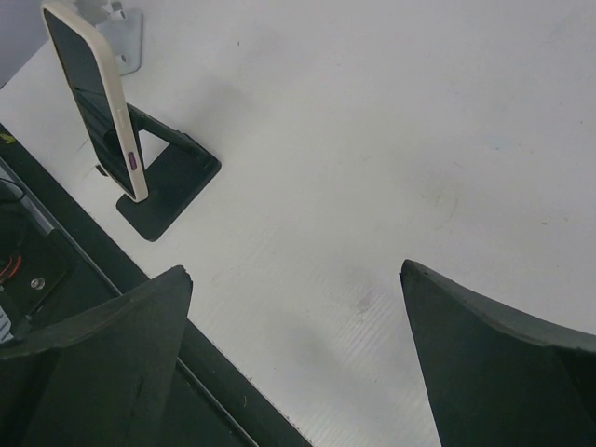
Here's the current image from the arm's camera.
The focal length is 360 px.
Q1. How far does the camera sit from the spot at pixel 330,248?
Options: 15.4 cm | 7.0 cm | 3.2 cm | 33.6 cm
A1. 33.6 cm

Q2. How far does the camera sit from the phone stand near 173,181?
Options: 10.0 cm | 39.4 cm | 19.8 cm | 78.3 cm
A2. 39.4 cm

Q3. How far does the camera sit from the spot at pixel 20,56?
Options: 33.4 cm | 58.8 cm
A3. 58.8 cm

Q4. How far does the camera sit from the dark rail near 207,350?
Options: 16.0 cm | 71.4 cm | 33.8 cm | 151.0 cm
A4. 33.8 cm

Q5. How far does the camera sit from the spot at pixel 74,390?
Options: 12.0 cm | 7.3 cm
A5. 7.3 cm

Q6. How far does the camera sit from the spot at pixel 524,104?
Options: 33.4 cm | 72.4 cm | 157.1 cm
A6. 33.4 cm

